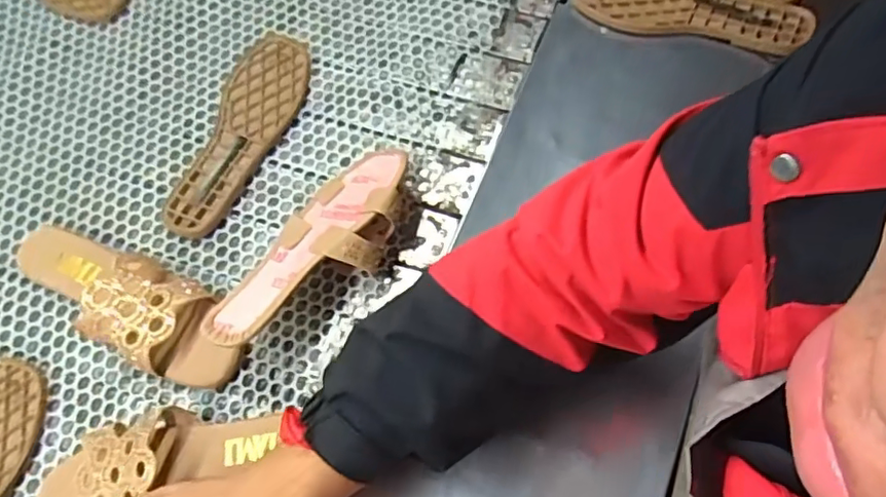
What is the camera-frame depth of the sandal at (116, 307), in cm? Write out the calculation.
Opposite edges: (18, 247), (240, 364)
Real size across the view ≈ 22.7 cm
Apparent size = √((240 − 18)² + (364 − 247)²) = 251 px
Focal length ≈ 600 px
Depth = focal length × real size ÷ apparent size = 600 × 22.7 ÷ 251 = 54.3 cm
